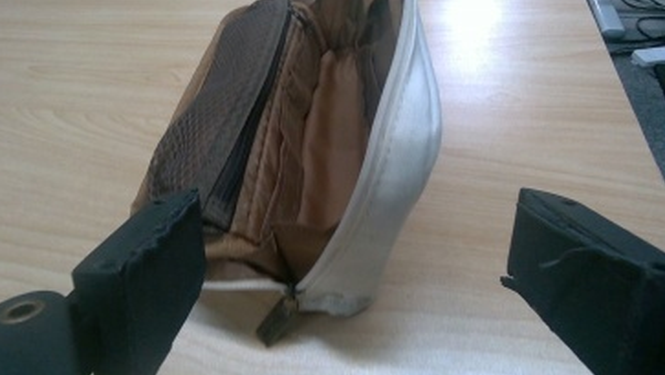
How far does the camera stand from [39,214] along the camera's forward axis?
0.775ft

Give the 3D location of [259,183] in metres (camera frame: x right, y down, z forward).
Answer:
(-0.032, -0.002, 0.173)

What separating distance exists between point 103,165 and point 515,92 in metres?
0.283

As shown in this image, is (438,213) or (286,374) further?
(438,213)

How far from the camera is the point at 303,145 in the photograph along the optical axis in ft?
0.768

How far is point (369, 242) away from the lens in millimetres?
143

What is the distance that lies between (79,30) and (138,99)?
0.533ft

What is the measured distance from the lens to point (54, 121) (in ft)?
0.966

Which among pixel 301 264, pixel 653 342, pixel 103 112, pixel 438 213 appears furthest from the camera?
pixel 103 112

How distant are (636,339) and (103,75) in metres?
0.380

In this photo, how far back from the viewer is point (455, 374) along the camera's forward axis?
0.164 m

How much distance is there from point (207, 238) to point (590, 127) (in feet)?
0.773

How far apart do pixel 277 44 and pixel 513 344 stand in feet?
0.635

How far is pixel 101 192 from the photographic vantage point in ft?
0.798

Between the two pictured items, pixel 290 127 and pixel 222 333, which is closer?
pixel 222 333

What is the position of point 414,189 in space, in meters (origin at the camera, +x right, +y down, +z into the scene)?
(0.028, 0.001, 0.136)

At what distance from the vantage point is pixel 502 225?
0.208m

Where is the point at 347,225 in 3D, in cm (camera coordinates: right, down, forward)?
(0.5, 1.3, 13.5)

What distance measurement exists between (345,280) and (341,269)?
1.1 centimetres

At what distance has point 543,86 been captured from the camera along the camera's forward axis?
277mm

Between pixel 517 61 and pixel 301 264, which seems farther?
pixel 517 61

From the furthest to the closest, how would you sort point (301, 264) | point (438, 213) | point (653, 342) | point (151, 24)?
point (151, 24) → point (438, 213) → point (301, 264) → point (653, 342)

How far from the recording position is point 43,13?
1.394 feet
